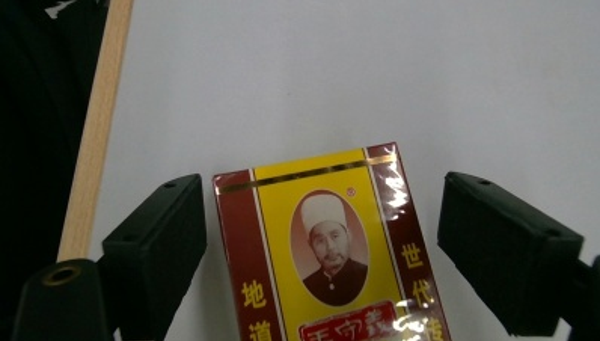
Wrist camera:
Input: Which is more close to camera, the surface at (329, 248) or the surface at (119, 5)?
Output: The surface at (329, 248).
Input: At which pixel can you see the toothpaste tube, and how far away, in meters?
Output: I can't answer that: there isn't a toothpaste tube in the photo.
